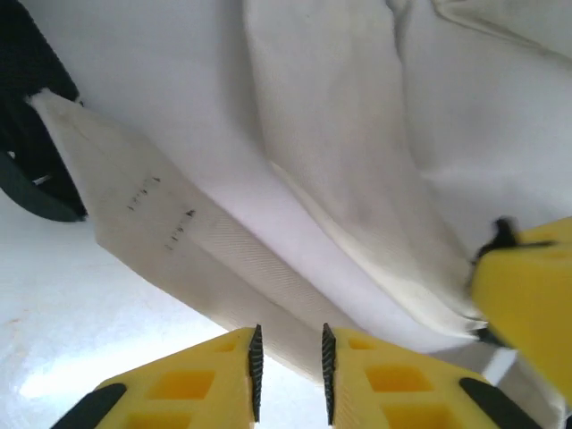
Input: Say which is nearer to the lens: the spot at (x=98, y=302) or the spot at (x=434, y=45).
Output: It looks like the spot at (x=98, y=302) is nearer.
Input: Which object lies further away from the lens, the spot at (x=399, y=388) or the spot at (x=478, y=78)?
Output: Looks like the spot at (x=478, y=78).
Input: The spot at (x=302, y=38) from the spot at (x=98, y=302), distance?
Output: Close to 11.9 cm.
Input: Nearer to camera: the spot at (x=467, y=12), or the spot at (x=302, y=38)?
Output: Should be the spot at (x=302, y=38).
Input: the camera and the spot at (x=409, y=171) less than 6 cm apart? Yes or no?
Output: no
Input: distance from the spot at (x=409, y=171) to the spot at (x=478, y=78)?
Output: 6.4 cm
